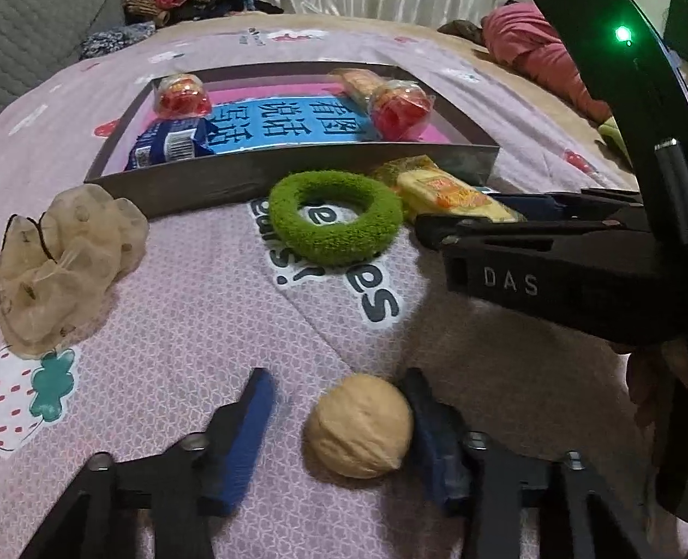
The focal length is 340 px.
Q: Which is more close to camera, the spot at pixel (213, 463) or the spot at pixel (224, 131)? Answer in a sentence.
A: The spot at pixel (213, 463) is closer to the camera.
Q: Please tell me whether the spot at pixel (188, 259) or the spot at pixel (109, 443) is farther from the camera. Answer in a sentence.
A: The spot at pixel (188, 259) is further away.
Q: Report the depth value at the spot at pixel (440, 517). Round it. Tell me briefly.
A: Close to 0.09 metres.
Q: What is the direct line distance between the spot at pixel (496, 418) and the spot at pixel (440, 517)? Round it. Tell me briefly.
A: Approximately 0.04 metres.
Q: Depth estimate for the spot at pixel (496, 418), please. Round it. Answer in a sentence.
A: I'd say 0.11 metres.
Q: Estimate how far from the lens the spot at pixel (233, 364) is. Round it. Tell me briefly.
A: Somewhere near 0.12 metres.
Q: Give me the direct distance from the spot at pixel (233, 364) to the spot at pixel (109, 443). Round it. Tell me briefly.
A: 0.06 metres
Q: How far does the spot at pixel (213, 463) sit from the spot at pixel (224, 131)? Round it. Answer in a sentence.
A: It comes to 0.27 metres.
